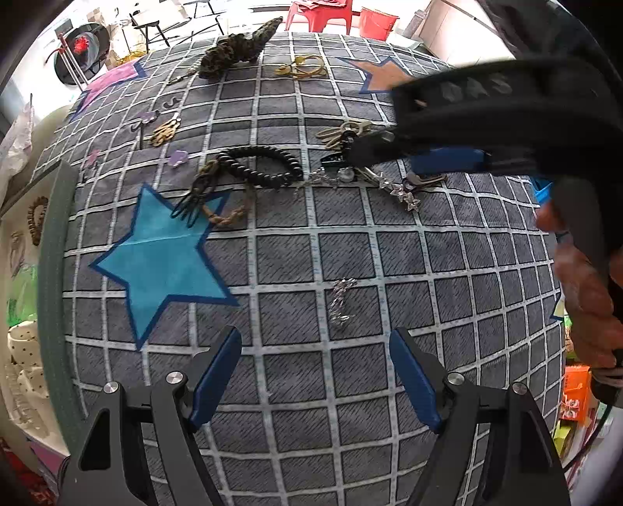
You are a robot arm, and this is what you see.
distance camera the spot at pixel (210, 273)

Around 6.0 in

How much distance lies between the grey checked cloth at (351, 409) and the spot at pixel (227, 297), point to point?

Around 4.4 in

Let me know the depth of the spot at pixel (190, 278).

Around 5.9 in

